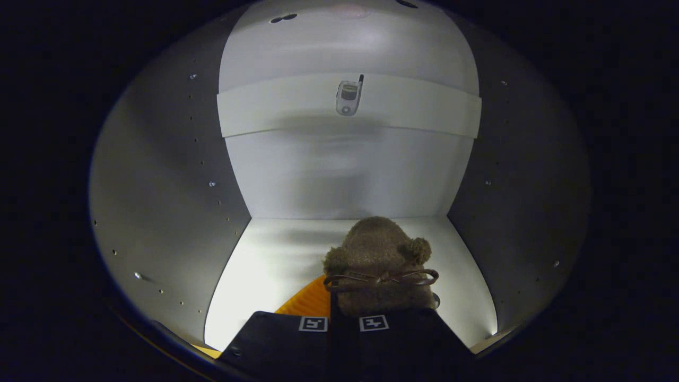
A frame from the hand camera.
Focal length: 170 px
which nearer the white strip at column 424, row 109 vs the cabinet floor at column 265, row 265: The white strip.
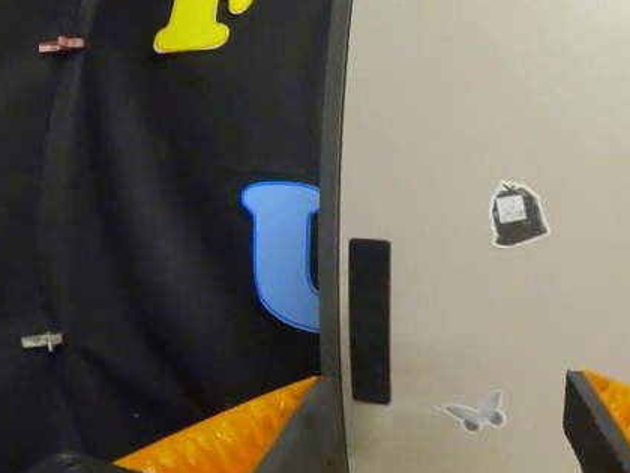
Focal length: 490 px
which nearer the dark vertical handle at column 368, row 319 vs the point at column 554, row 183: The point at column 554, row 183.
